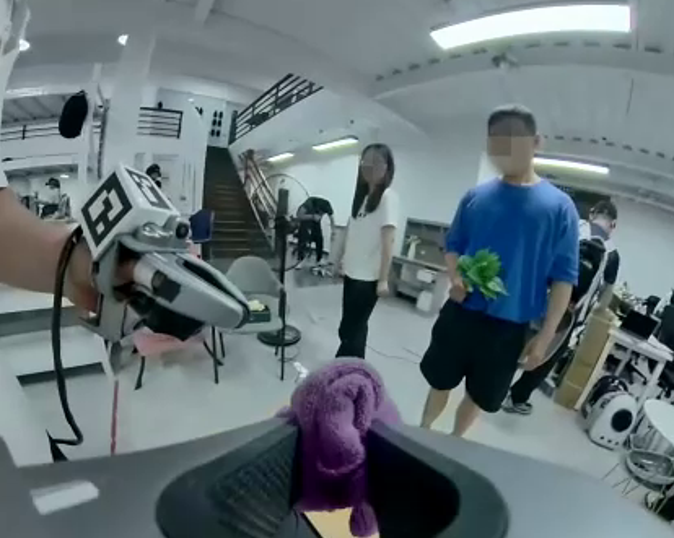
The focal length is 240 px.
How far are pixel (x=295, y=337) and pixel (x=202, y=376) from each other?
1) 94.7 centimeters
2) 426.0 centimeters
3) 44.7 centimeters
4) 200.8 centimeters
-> 1)
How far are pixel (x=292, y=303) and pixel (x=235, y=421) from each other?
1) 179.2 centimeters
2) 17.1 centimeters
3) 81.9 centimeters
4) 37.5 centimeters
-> 1)
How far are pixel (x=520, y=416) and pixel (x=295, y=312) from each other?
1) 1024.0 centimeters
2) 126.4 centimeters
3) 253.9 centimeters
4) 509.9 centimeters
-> 3)
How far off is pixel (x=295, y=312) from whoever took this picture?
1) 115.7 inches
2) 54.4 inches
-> 1)
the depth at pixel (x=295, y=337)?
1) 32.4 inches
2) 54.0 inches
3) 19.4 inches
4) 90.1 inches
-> 4)
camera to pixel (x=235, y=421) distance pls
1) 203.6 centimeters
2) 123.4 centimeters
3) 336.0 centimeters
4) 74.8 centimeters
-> 2)
